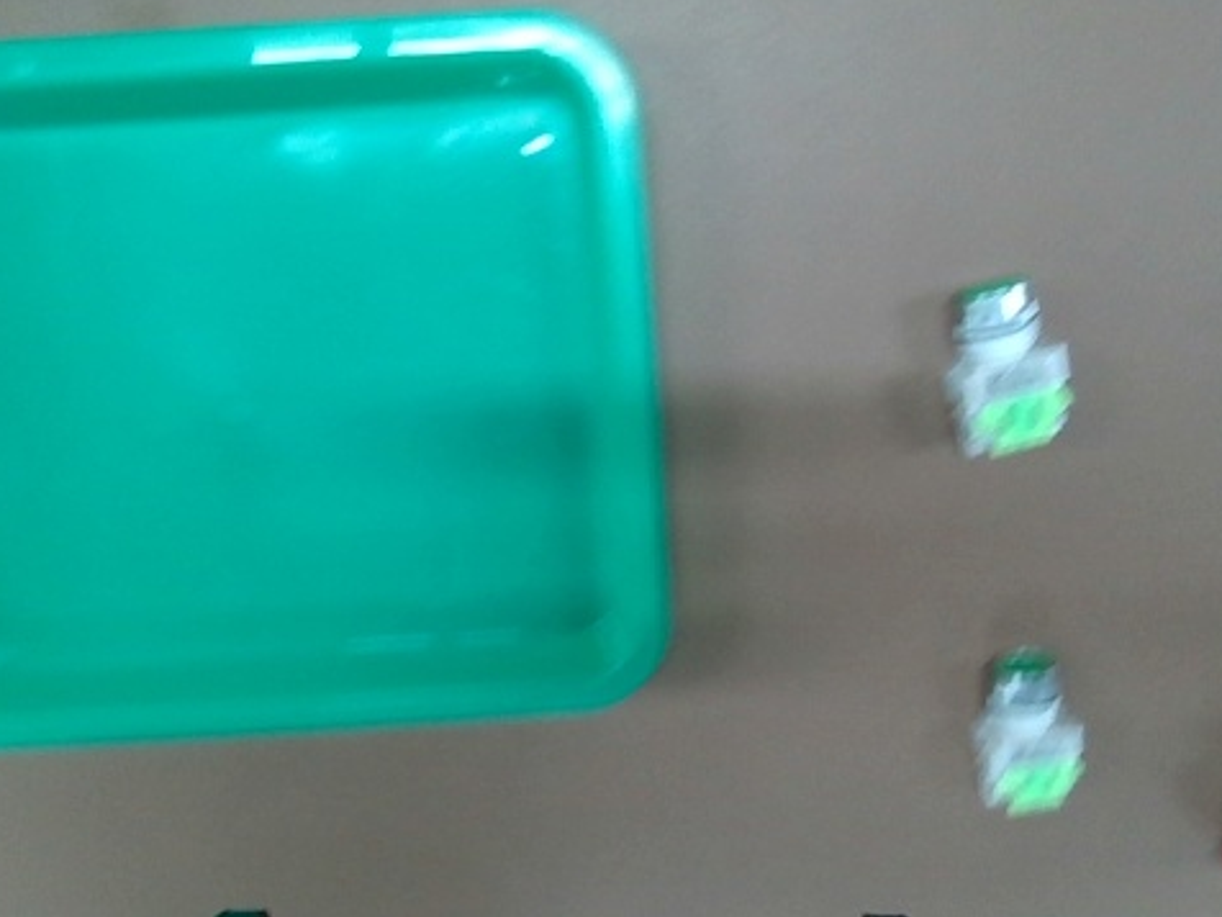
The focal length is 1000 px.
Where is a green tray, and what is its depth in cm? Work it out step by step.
Location: (640, 317)
Edges: (207, 31), (248, 734)
Size in the image = √((248 − 207)² + (734 − 31)²) = 704 px
Physical size ≈ 26.4 cm
Distance = focal length × physical size / size in the image = 1000 × 26.4 / 704 = 37.5 cm
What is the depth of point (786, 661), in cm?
44.5
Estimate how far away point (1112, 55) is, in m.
0.370
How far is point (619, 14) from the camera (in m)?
0.360
